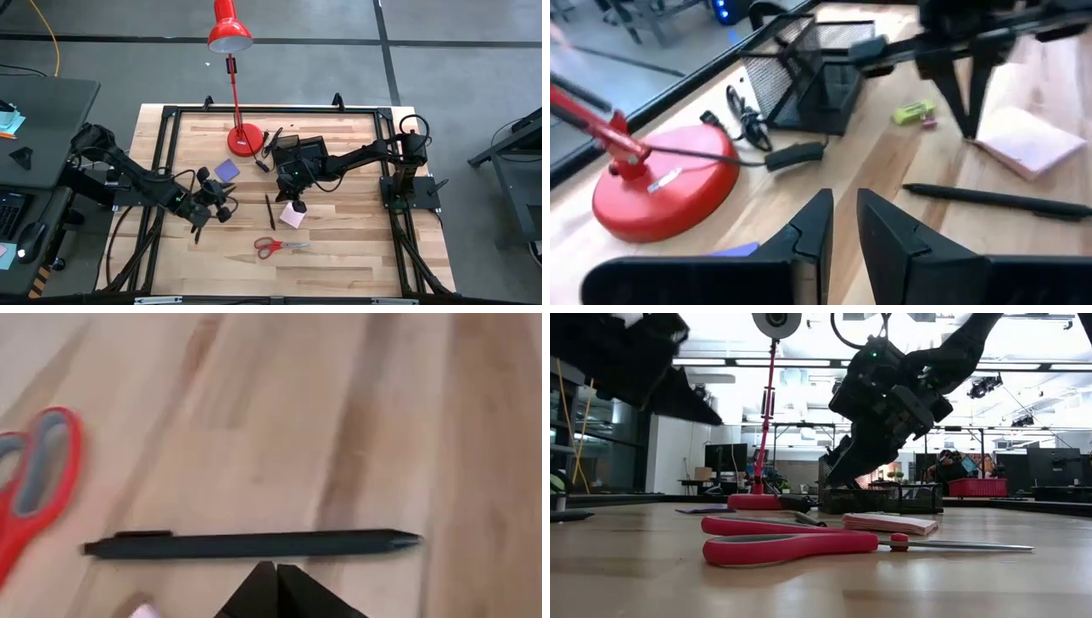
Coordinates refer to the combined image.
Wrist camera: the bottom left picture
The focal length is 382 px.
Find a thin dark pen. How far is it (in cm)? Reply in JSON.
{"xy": [246, 544], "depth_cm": 16.0}
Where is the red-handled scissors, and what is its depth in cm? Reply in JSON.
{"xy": [13, 501], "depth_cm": 19.3}
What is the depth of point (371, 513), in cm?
16.0
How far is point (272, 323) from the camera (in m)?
0.231
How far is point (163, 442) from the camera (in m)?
0.205
